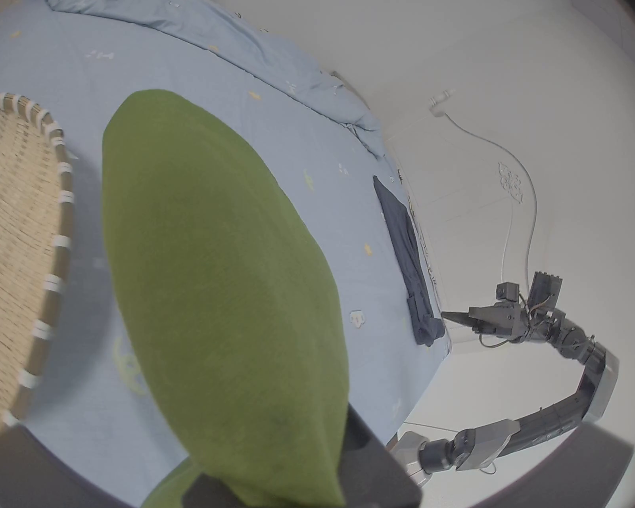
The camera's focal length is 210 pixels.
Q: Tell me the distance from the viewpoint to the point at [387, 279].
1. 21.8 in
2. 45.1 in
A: 1. 21.8 in
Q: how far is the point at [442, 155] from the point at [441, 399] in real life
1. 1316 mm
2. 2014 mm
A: 1. 1316 mm
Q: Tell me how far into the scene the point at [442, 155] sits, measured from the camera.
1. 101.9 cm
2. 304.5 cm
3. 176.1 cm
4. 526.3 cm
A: 1. 101.9 cm
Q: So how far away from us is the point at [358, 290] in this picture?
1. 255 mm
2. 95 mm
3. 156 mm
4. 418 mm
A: 4. 418 mm
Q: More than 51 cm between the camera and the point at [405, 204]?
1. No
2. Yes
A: 2. Yes
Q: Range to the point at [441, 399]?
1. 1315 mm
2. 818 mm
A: 2. 818 mm
